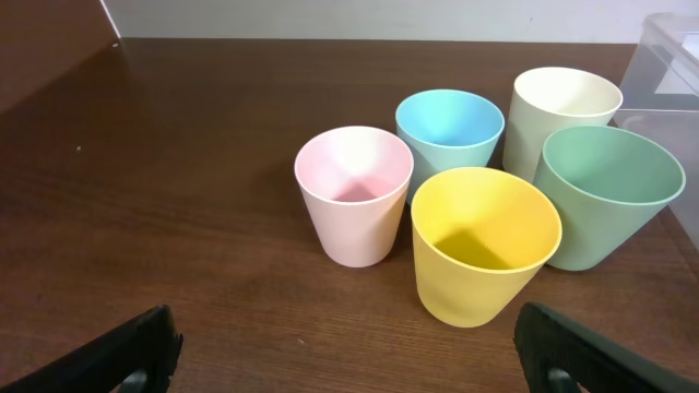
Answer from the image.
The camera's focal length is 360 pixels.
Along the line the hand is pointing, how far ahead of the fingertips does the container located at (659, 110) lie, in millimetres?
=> ~284 millimetres
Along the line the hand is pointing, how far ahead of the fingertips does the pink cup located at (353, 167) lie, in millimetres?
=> ~181 millimetres
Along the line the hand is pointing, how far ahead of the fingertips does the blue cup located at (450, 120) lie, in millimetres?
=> ~221 millimetres
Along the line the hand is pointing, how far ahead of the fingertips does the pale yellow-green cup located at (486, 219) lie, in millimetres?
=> ~131 millimetres
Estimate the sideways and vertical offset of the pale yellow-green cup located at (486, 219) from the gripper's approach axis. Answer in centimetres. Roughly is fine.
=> 9 centimetres to the right / 4 centimetres down
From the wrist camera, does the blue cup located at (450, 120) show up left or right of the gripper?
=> Right
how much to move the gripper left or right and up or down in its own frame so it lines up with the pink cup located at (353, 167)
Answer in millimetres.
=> 2 millimetres to the right / 26 millimetres down
